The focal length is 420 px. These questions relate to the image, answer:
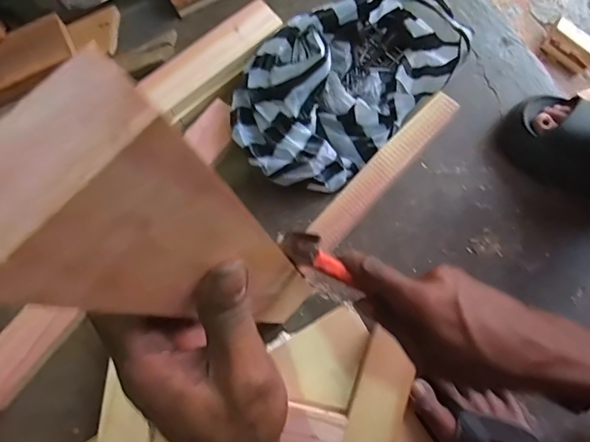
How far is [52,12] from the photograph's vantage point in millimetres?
594

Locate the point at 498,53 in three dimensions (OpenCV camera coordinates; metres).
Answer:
(0.318, -0.261, 0.631)

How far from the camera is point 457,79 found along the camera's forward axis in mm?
602

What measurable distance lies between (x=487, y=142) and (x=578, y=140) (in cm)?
11.2

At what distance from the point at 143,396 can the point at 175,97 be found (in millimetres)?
478

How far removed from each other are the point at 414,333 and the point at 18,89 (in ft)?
2.040

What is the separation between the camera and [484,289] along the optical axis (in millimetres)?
300

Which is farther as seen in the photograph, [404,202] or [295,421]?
[404,202]

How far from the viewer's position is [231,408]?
19.1 centimetres

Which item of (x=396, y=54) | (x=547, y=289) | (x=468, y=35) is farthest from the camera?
(x=396, y=54)

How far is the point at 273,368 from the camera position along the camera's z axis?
0.669 ft

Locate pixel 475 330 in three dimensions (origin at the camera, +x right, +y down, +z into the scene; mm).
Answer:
(120, 72, 278)

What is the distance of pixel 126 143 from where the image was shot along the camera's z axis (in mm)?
89

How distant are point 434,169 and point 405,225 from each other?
0.309 ft

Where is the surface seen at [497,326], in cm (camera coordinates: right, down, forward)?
(13.4, 7.0, 27.8)

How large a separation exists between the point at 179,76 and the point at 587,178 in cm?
58.1

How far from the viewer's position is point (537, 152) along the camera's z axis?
57.7cm

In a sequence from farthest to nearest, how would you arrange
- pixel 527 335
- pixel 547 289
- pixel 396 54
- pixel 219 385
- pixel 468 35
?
pixel 396 54, pixel 547 289, pixel 468 35, pixel 527 335, pixel 219 385

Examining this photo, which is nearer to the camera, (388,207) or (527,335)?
(527,335)

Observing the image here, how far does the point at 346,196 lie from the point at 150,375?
0.261m

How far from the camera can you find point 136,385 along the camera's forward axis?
0.628 feet

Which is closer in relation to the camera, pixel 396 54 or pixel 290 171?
pixel 290 171

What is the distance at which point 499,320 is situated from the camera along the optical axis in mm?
281
